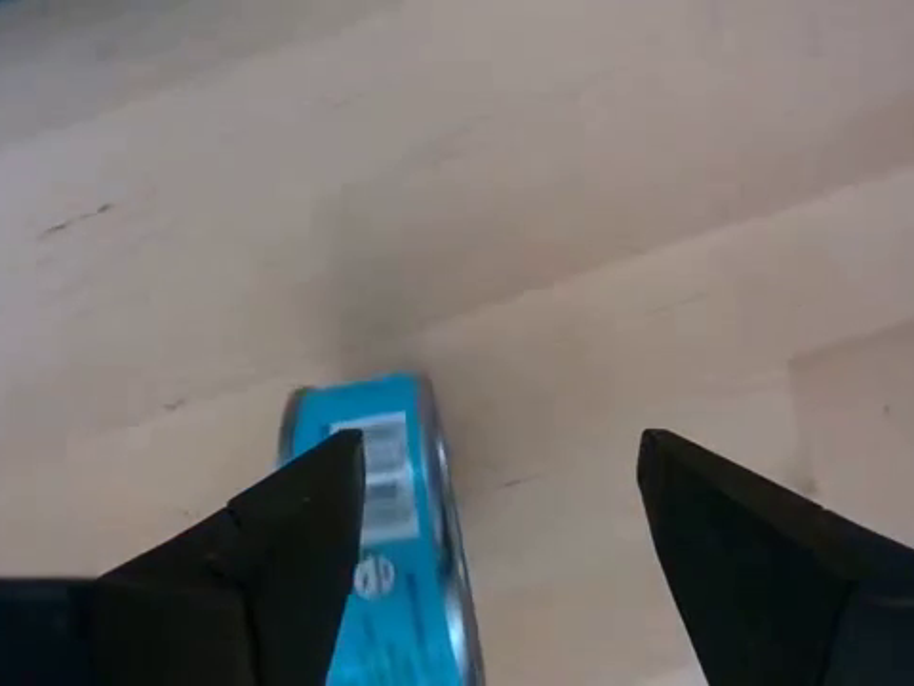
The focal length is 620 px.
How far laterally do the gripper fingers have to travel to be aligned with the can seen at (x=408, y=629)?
It's 1.6 centimeters left.

